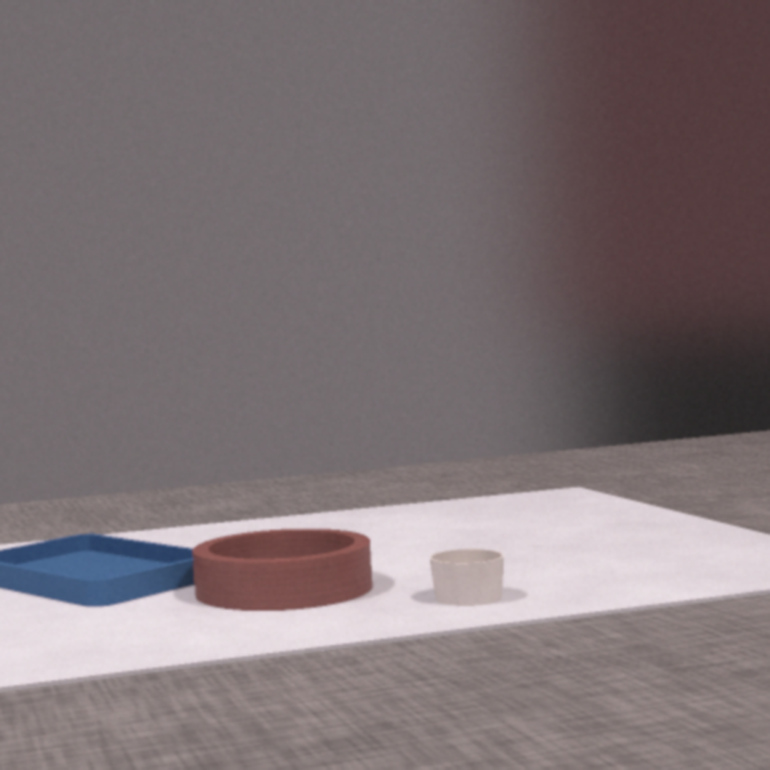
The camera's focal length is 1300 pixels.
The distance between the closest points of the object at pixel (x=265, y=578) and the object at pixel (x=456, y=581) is 35 millimetres.
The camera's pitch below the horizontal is 4°.
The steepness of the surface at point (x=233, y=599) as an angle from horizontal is 90°.
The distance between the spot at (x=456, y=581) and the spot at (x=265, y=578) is 91 millimetres.
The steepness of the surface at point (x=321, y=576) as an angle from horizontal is 90°.
